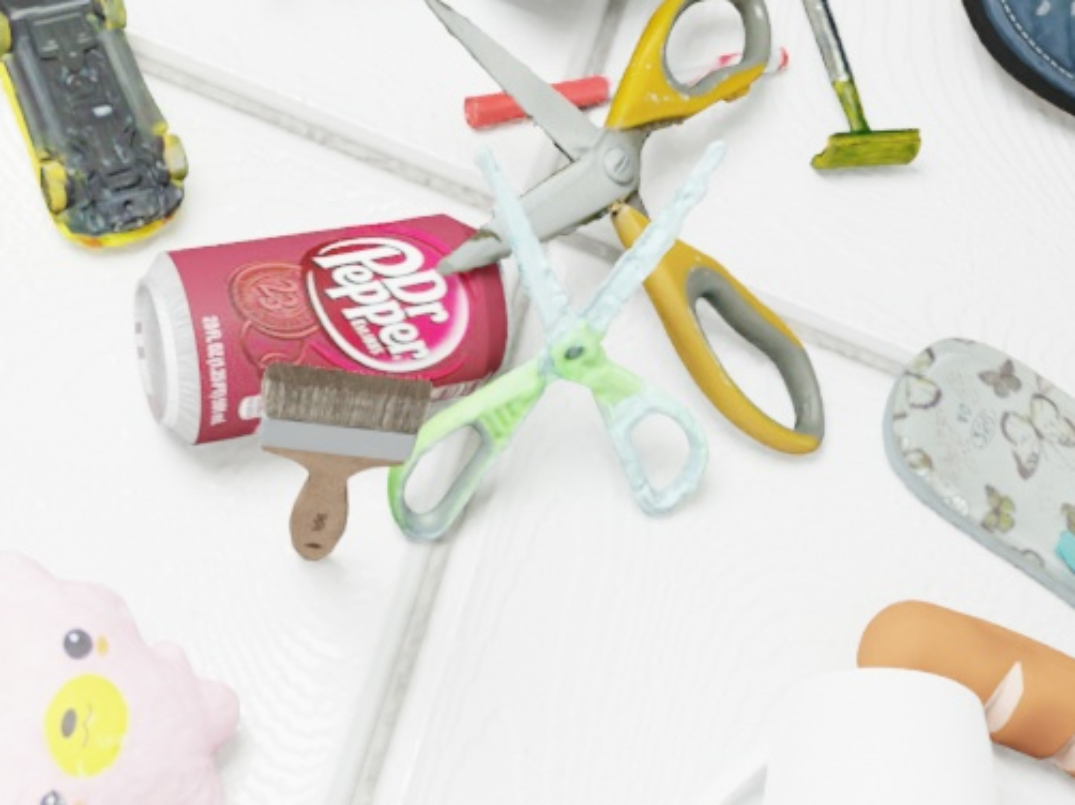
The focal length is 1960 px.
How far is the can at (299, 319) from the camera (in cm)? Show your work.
Edge pixels: (139, 354), (506, 304)
True span across the view ≈ 12.3 cm
Apparent span = √((506 − 139)² + (354 − 304)²) = 370 px
Distance from the camera = focal length × true span ÷ apparent span = 1960 × 12.3 ÷ 370 = 65.2 cm
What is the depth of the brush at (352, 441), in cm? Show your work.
Edge pixels: (316, 366), (316, 560)
True span across the view ≈ 5.8 cm
Apparent span = 560 − 366 = 194 px
Distance from the camera = focal length × true span ÷ apparent span = 1960 × 5.8 ÷ 194 = 58.6 cm
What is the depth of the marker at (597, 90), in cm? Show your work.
Edge pixels: (464, 116), (787, 51)
True span across the view ≈ 12.9 cm
Apparent span = √((787 − 464)² + (116 − 51)²) = 329 px
Distance from the camera = focal length × true span ÷ apparent span = 1960 × 12.9 ÷ 329 = 76.9 cm
